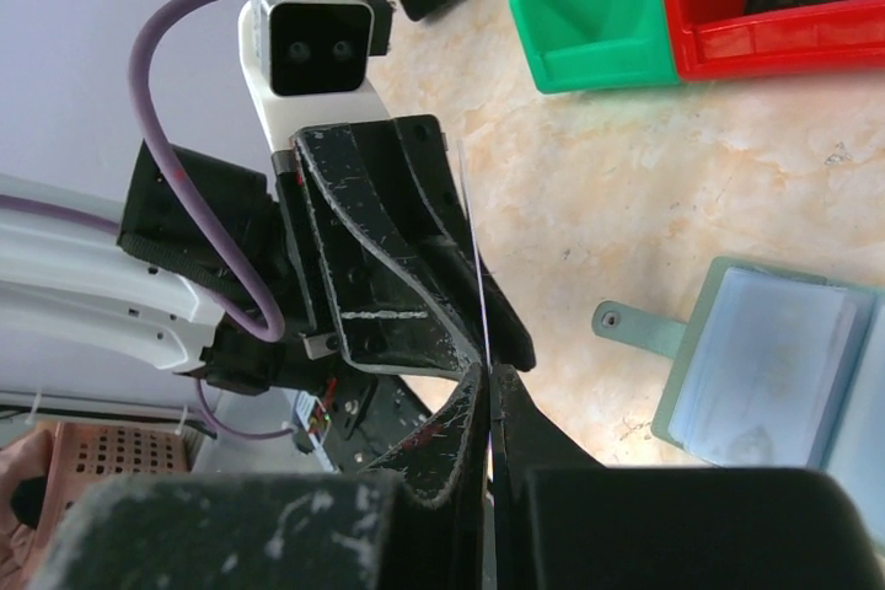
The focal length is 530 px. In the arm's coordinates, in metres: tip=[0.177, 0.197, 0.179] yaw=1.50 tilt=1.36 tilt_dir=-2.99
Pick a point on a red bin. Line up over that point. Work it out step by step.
Red bin: pixel (846, 33)
Spot straight below the gripper: (735, 431)
Offset right in the picture ≈ 0.091 m
Offset up in the picture ≈ 0.160 m
Picture right, in the arm's axes = (cos(yaw), sin(yaw)) = (cos(1.50), sin(1.50)) = (0.071, 0.997)
Picture up, in the arm's axes = (-sin(yaw), cos(yaw)) = (-0.997, 0.071)
Move = offset right * picture right + offset up * picture up = 0.091 * (0.071, 0.997) + 0.160 * (-0.997, 0.071) = (-0.153, 0.102) m
Goal = tip + move = (0.177, 0.197) + (-0.153, 0.102) = (0.024, 0.299) m
Distance to move = sqrt((-0.153)^2 + 0.102^2) = 0.184 m
Lined up to begin with (within 0.02 m)? 0.184 >= 0.02, so no
